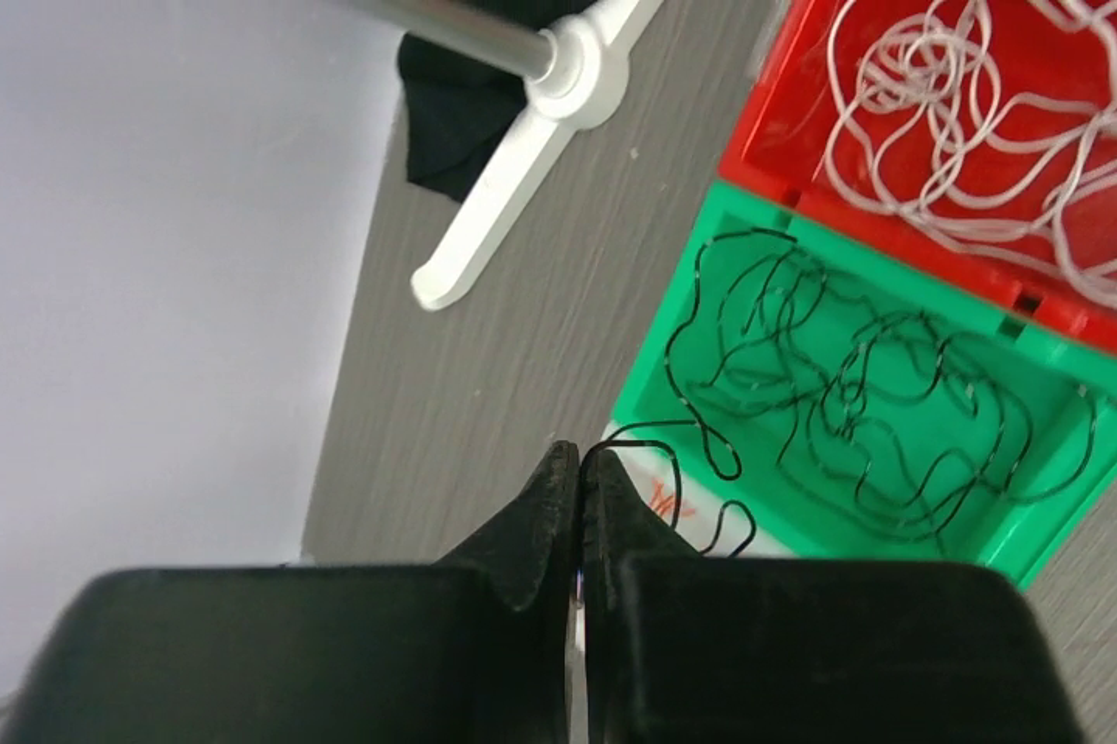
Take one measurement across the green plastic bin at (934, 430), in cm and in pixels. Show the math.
Actual size ≈ 18.1 cm
Edge pixels: (655, 321), (1085, 511)
Size in the image = sqrt((1085 - 655)^2 + (511 - 321)^2) = 470 px
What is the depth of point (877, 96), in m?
0.287
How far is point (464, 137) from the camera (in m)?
0.428
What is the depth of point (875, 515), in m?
0.311
